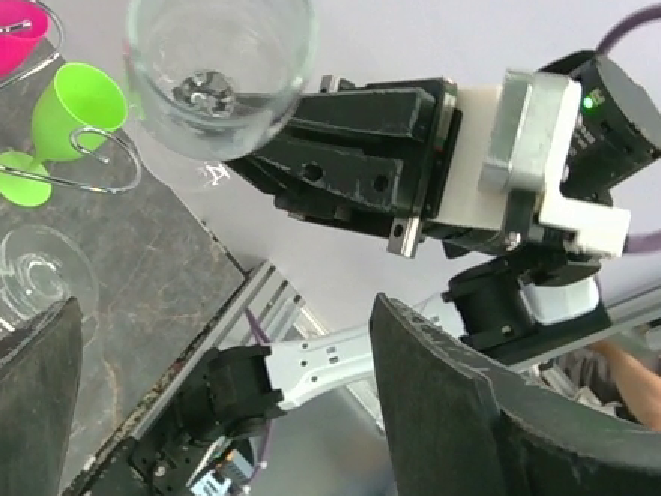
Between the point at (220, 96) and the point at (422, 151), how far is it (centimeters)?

11.9 centimeters

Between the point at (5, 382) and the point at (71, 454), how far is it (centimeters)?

59.4 centimeters

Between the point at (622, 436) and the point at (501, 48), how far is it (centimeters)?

72.8 centimeters

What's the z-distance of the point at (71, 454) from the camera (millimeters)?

616 millimeters

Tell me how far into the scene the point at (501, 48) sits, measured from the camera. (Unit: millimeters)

749 millimeters

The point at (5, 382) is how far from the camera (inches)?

3.6 inches

